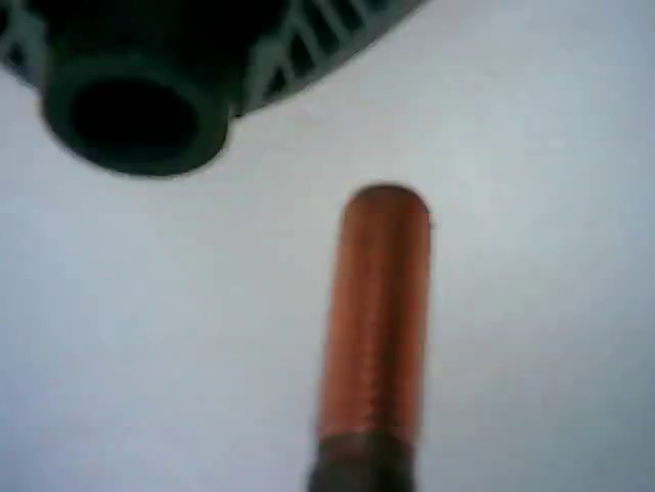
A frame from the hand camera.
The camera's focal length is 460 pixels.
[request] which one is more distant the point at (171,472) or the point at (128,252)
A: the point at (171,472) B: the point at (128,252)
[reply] B: the point at (128,252)
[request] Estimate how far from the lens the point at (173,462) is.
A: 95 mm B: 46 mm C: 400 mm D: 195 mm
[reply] D: 195 mm
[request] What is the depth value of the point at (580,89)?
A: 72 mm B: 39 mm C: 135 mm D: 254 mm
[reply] D: 254 mm
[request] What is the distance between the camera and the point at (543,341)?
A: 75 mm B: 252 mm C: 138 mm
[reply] B: 252 mm
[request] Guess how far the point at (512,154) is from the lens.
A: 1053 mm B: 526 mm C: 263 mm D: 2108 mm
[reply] C: 263 mm
